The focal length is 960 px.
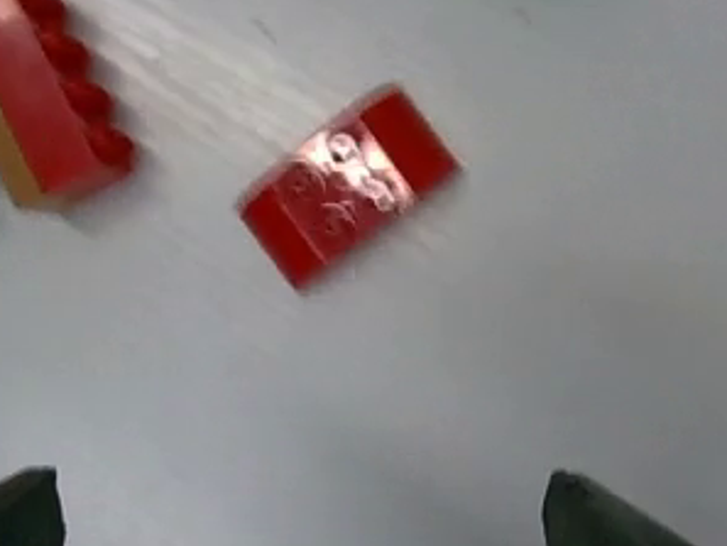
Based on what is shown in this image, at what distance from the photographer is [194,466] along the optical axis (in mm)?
306

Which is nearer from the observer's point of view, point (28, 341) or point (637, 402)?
point (637, 402)

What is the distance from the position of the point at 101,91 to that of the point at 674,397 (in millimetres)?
197

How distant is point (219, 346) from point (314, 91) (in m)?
0.084

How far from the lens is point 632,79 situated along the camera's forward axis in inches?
11.44

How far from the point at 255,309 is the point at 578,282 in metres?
0.100

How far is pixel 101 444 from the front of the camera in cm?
30.9

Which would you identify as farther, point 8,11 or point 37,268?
point 37,268

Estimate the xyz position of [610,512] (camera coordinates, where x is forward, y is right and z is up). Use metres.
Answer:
(0.120, 0.031, -0.031)

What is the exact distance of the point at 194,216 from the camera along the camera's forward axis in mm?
305

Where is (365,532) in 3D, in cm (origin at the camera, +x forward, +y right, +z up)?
(30.0, 0.1, -8.3)

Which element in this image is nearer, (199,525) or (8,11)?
(8,11)

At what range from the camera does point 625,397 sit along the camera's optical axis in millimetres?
291

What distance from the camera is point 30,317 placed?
311 millimetres

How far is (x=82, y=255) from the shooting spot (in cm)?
30.9

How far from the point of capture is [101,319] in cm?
30.9

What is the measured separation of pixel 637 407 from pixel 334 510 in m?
0.099

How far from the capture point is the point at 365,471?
0.300 meters

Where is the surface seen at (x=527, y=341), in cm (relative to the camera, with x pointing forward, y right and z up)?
(29.4, 5.0, -2.1)

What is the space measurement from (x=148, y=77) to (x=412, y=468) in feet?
0.485

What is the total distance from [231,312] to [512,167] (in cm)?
9.7
